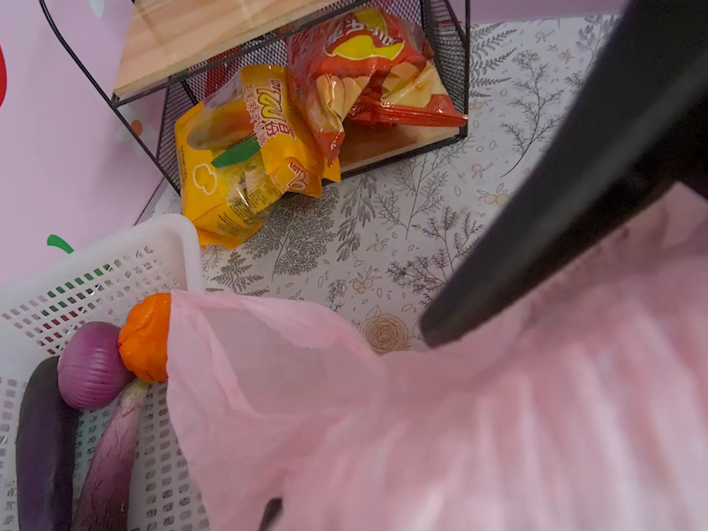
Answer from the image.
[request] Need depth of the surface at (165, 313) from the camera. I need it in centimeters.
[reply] 32.9cm.
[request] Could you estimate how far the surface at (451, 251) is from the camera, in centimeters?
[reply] 37.4cm.
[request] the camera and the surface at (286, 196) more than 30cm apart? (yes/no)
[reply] Yes.
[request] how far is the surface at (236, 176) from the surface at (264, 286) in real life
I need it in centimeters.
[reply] 10.3cm.
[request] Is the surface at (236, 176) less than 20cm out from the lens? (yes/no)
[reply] No.
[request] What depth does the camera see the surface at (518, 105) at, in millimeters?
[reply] 440mm.
